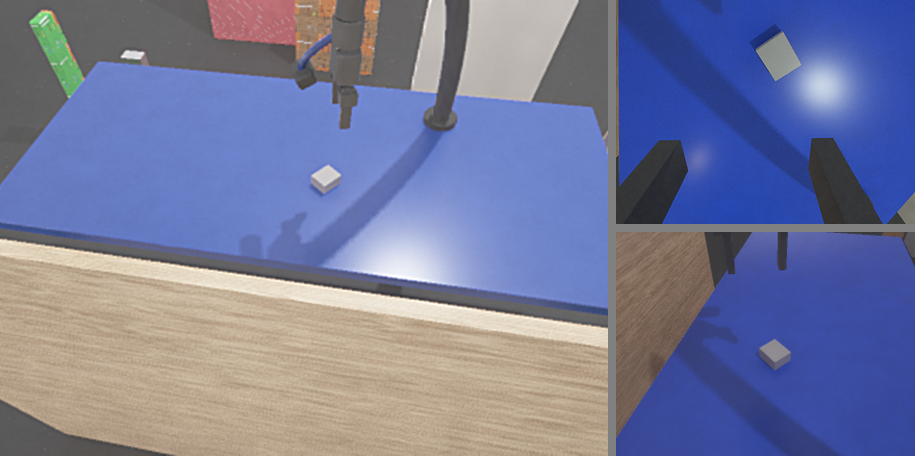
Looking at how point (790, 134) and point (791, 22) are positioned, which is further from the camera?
point (790, 134)

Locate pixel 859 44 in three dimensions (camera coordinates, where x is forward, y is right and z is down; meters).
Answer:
(0.299, 0.147, -0.107)

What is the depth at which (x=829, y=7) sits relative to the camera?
276mm

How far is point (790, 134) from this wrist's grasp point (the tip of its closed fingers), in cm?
27.1

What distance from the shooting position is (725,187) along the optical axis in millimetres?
423

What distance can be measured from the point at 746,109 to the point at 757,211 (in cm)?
27.1

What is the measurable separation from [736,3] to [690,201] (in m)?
0.42

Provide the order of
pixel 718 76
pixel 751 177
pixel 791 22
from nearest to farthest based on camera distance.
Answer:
pixel 791 22 < pixel 718 76 < pixel 751 177

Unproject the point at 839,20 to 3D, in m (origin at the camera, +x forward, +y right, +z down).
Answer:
(0.283, 0.110, -0.137)

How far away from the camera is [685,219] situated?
46.6 cm

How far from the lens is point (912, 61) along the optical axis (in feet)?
1.02

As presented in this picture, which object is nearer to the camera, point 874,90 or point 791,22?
point 791,22

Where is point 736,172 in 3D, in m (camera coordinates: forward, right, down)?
(0.405, -0.062, 0.129)

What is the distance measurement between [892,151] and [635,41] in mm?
504

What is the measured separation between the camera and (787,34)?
29.1 cm

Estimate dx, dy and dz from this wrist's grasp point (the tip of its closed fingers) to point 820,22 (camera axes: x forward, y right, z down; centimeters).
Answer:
(18.2, 9.2, -15.7)

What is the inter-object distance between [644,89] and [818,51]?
29.7 cm

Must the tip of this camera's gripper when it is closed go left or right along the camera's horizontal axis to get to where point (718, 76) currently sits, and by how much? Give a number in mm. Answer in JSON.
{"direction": "left", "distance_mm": 68}

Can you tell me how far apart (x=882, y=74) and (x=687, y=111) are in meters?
0.34

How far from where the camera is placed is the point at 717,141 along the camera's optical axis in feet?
1.22

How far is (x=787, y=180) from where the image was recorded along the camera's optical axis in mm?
417

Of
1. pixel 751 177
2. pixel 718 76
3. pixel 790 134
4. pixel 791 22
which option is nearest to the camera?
pixel 791 22

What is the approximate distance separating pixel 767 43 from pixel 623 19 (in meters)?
0.21

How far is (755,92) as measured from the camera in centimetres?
32.9

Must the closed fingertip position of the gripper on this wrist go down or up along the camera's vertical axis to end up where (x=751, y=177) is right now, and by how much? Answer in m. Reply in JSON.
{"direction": "down", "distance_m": 0.119}

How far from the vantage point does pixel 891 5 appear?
0.28 meters
